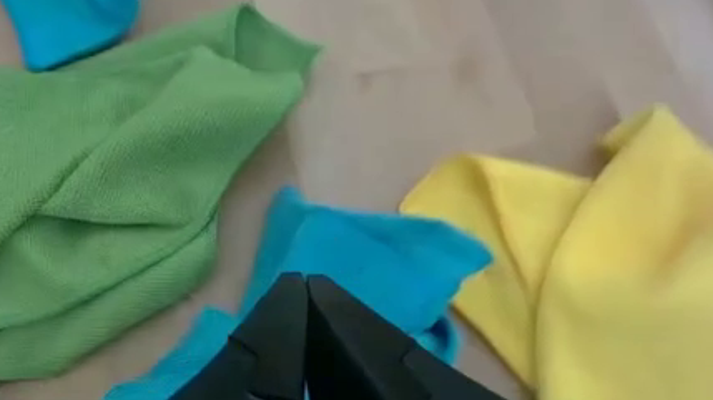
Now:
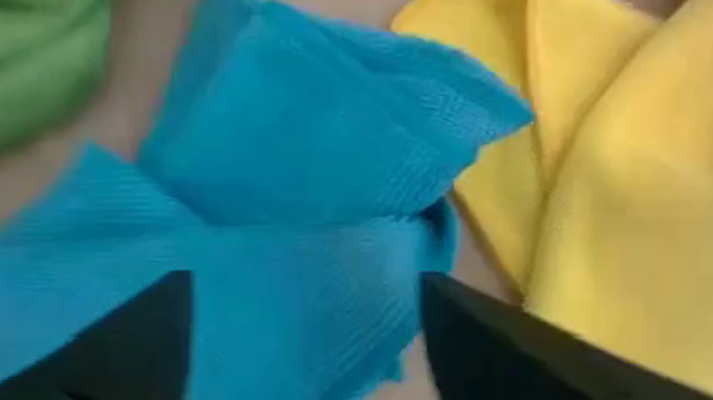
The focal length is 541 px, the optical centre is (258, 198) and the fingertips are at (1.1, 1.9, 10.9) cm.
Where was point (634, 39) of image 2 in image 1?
[573, 198]
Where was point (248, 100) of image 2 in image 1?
[309, 268]
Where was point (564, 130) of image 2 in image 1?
[538, 267]
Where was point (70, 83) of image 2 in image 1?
[197, 270]
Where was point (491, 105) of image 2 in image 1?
[459, 257]
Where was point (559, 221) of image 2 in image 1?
[546, 331]
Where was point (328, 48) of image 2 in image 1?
[354, 232]
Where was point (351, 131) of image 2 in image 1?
[375, 282]
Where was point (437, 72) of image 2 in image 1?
[423, 240]
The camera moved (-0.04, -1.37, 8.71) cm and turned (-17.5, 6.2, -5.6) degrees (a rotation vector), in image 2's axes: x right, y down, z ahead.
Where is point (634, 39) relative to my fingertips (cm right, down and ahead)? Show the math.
Match in image 1: (573, 198)
Lens distortion: small
With the camera's turn undone = (573, 198) rotated by (17.5, -6.2, 5.6) degrees = (516, 61)
Parallax in x = 516 - 634 = -118 px
Pixels from centre = 516 - 258 = 258 px
Depth = (focal length * move right - pixels from centre * move ahead) / parallax = (541 * (-0.04) - 258 * 8.71) / (-118) = (-21.64 - 2247.18) / (-118) = -2268.82 / (-118) = 19.2 cm
Right of the camera ~ 13.5 cm
Down from the camera ~ -5.8 cm
From the fingertips = (right, down, depth) - fingertips = (13.5, -5.8, 19.2) - (1.1, 1.9, 10.9) = (12.4, -7.7, 8.3) cm
Between the fingers? no
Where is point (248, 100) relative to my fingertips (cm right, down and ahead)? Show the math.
Match in image 1: (309, 268)
Lens distortion: small
With the camera's turn undone = (309, 268) rotated by (17.5, -6.2, 5.6) degrees = (251, 103)
Parallax in x = 251 - 248 = 3 px, too small to triangulate
Estimated depth ~ 14.6 cm
Right of the camera = (x - centre x) * depth / focal length = (248 - 258) * 14.6 / 541 = -0.3 cm
Down from the camera = (y - centre y) * depth / focal length = (100 - 198) * 14.6 / 541 = -2.6 cm
From the fingertips = (right, down, depth) - fingertips = (-0.3, -2.6, 14.6) - (1.1, 1.9, 10.9) = (-1.4, -4.5, 3.7) cm
Between the fingers? no
